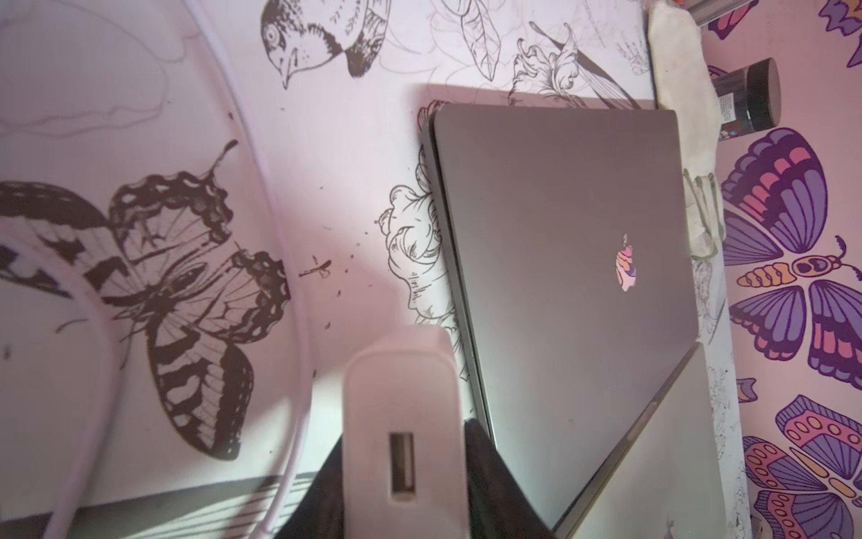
Prompt: Need the left-right offset of the white charger @ (381, 472) wrt the fingertips.
Response: 0.7 cm to the left.

